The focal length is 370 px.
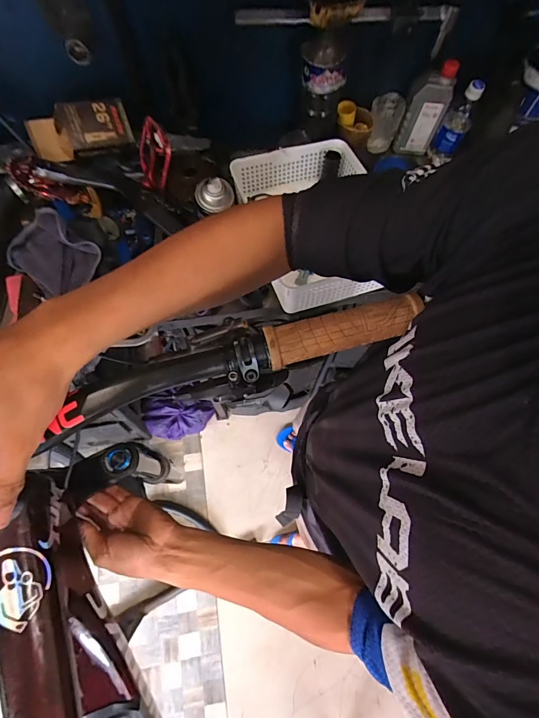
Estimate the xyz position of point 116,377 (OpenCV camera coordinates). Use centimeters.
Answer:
(-12.2, 1.5, 29.7)

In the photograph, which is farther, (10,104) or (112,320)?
(10,104)

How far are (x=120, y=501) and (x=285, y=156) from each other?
0.680 m

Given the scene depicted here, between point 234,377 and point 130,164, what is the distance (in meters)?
0.665

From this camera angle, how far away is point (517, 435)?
0.182 meters

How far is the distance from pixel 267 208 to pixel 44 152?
620 mm

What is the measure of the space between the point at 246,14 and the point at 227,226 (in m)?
0.538

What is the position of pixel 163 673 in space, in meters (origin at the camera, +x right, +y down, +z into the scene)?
(-0.347, 1.033, 1.179)

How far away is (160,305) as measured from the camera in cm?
30.5

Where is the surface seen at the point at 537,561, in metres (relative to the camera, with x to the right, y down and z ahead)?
(0.128, 0.097, 0.168)

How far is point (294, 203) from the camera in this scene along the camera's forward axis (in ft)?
1.118

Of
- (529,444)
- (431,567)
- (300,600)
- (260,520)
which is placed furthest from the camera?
(260,520)

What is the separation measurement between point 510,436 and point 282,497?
50.90 inches

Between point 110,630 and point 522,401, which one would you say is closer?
point 522,401

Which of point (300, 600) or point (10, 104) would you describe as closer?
point (300, 600)

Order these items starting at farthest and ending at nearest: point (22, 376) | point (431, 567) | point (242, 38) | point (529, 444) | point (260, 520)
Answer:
point (260, 520) > point (242, 38) > point (22, 376) > point (431, 567) > point (529, 444)

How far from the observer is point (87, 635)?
36.8 centimetres

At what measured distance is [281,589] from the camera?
0.385m

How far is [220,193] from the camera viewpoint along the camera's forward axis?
1.929ft

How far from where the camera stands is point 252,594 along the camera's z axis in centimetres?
38.7

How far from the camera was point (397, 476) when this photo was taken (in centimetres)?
26.7

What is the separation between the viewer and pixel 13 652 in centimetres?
29.6

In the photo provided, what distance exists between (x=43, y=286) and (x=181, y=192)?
284 mm
